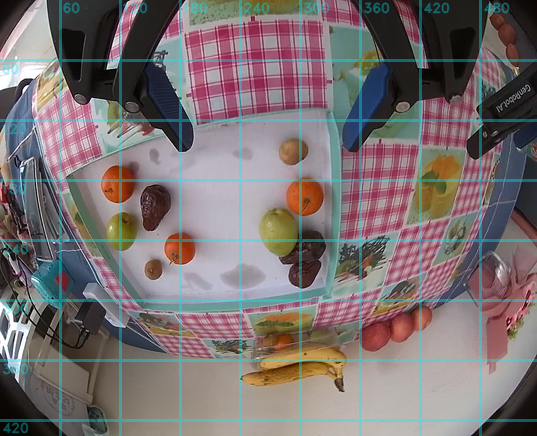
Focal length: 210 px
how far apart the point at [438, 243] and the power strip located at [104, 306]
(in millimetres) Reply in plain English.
~635 millimetres
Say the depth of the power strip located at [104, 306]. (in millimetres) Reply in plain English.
Its depth is about 263 millimetres.
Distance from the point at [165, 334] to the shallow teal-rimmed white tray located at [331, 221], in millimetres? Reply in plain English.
Just about 420 millimetres.
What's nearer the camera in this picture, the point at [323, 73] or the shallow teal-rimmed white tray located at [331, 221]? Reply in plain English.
the point at [323, 73]
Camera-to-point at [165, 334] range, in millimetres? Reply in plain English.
347 millimetres.
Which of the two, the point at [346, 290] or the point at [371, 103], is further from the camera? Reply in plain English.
It would be the point at [346, 290].
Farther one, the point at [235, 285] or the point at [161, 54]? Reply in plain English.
The point at [235, 285], it's more distant.
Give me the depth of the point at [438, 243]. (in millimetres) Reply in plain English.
Approximately 276 millimetres.
